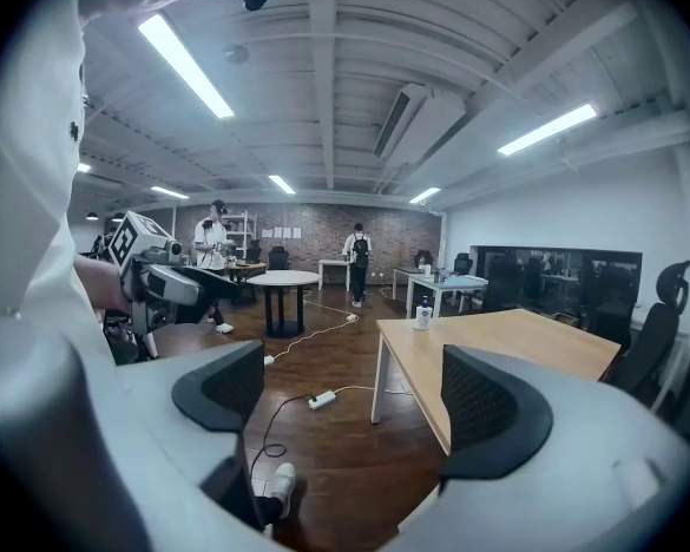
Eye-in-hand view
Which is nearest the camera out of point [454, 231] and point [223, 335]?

Point [223, 335].

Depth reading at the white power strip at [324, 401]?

About 1.0 metres.

